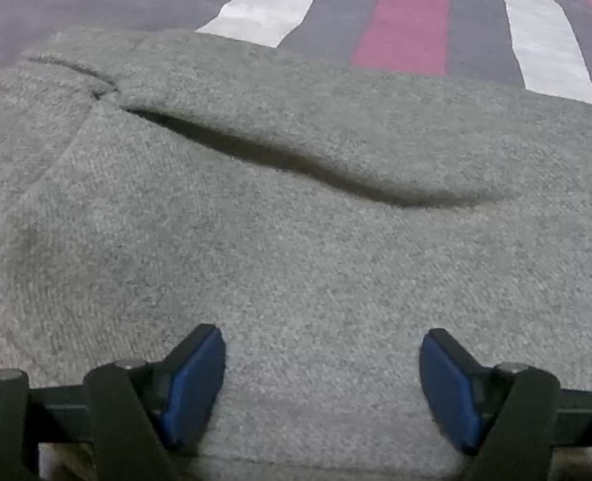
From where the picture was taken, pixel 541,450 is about 7.0 centimeters away.
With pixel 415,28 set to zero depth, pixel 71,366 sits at -23.7 centimeters.
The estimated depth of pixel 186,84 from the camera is 19.0 centimeters.
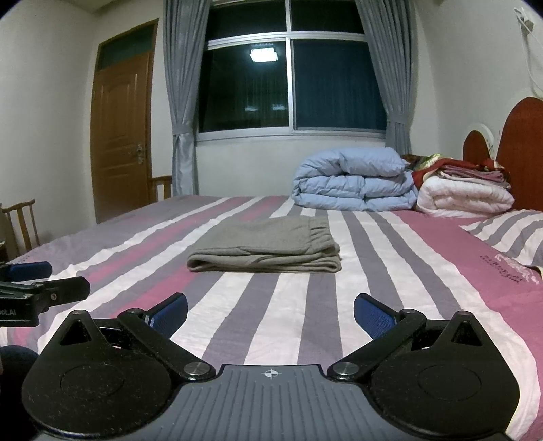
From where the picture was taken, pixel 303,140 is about 188.7 centimeters away.
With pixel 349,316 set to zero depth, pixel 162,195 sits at 178.6 centimeters.
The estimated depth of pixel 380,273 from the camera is 43.8 centimeters.
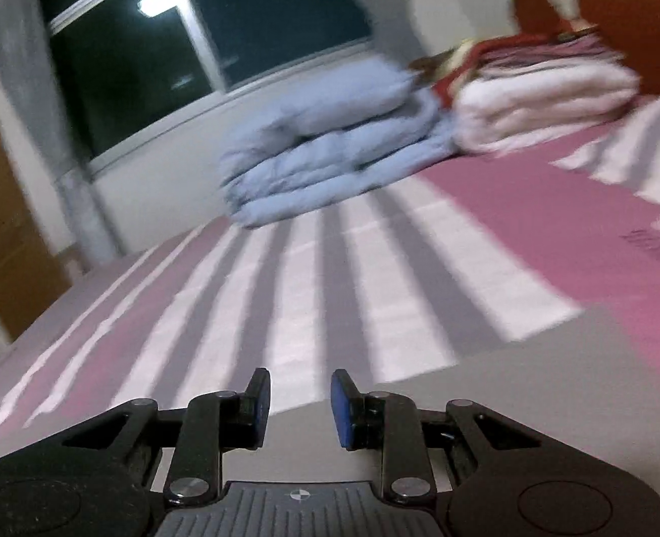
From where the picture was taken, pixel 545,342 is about 24.2 centimeters away.
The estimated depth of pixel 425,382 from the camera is 25.6 centimeters.
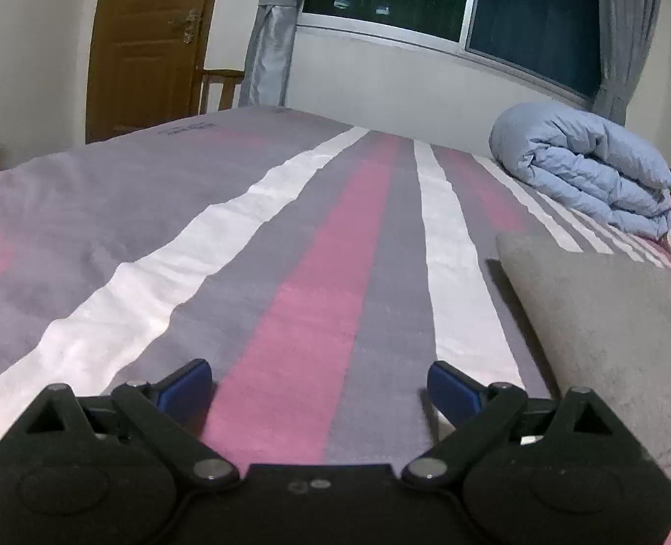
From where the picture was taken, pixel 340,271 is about 26.8 centimeters away.
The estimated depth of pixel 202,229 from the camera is 28.8 centimeters.
